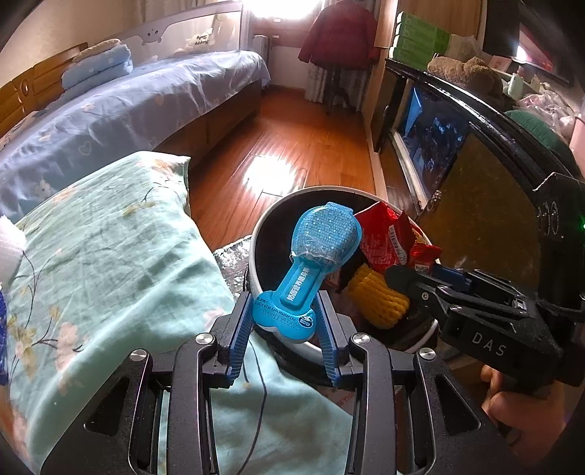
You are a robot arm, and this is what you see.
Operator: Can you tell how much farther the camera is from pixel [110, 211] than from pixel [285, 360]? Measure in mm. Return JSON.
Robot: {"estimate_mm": 27}
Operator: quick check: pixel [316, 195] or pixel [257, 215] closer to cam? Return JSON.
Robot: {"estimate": "pixel [316, 195]"}
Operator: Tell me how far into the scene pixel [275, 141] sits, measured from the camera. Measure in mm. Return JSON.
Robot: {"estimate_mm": 1280}
